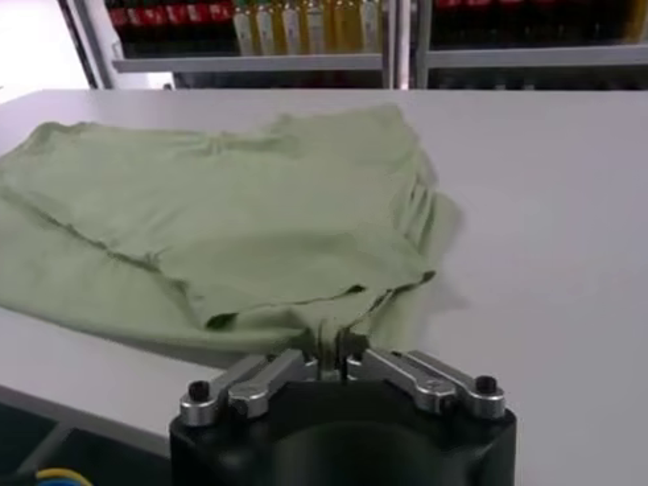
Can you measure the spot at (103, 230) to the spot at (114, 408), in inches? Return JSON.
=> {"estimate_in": 7.7}
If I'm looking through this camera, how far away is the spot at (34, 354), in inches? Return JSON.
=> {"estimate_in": 11.2}
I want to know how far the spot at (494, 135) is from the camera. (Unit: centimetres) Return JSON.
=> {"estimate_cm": 50.1}
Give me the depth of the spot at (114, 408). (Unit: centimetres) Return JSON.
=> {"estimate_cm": 24.6}
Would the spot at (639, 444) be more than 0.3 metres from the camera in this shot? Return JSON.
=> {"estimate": false}
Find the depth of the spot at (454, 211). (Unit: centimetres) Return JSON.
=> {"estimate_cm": 38.1}
